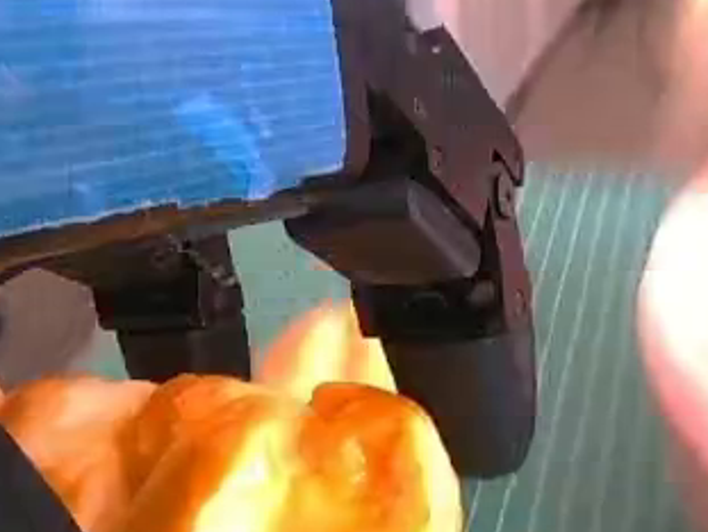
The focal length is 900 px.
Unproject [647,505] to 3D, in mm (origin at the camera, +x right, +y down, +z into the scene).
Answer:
(93, 77, 280)

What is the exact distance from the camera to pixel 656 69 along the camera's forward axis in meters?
2.16

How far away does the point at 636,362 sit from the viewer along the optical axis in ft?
1.11

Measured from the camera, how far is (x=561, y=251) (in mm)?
405

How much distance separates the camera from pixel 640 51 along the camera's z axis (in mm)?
2258

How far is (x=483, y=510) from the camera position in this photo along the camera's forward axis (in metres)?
0.28

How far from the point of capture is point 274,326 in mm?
376

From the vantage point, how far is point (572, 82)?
2.15 m

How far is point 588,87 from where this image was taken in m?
2.12

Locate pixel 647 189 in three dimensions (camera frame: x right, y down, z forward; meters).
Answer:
(0.142, -0.036, 0.440)

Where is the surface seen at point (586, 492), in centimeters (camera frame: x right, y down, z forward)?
(7.6, 7.4, 28.7)

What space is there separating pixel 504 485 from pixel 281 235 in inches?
7.49

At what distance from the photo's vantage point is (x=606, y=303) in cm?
37.0
